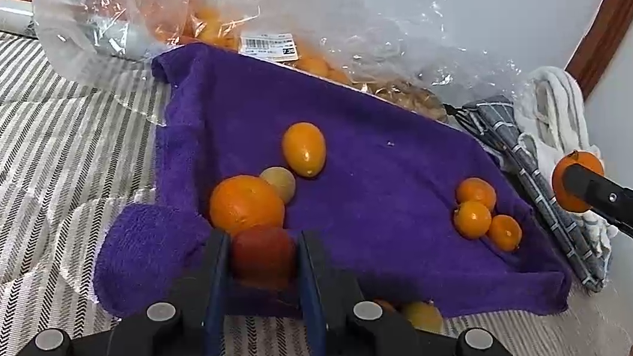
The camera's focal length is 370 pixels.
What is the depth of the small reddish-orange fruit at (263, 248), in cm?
11.9
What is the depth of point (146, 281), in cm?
13.4
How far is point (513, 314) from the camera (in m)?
0.23
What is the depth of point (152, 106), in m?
0.27
